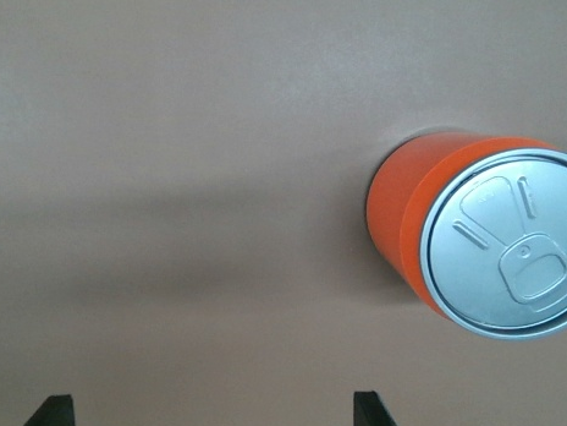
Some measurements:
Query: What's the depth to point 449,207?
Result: 40.0 centimetres
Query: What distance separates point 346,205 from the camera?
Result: 60.6 centimetres
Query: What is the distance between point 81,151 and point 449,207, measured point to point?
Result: 44.2 centimetres
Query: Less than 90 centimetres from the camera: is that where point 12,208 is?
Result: yes
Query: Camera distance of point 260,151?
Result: 59.2 centimetres
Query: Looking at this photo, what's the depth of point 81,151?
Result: 58.7 centimetres
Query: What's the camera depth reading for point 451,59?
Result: 57.6 centimetres
